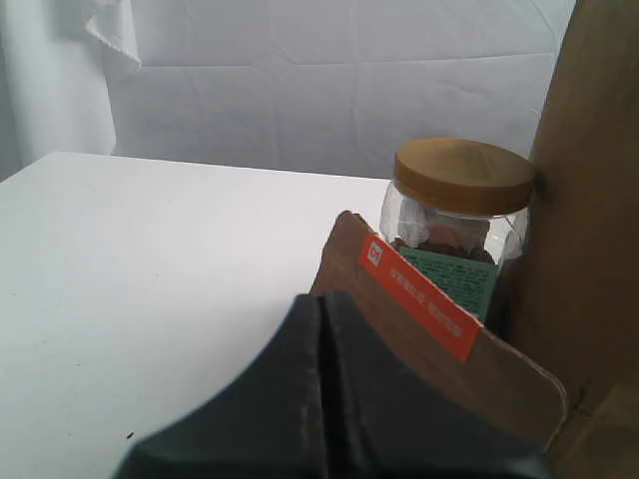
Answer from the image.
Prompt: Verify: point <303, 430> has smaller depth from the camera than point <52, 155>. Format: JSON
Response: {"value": true}

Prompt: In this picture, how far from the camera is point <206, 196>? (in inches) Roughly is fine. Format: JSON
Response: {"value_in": 24}

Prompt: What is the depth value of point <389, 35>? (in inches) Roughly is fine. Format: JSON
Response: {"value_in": 30}

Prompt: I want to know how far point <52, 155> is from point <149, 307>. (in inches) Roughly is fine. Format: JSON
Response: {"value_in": 15}

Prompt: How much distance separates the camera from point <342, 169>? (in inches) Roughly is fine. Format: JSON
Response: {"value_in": 35}

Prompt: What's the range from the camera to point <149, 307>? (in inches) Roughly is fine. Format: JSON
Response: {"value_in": 17}

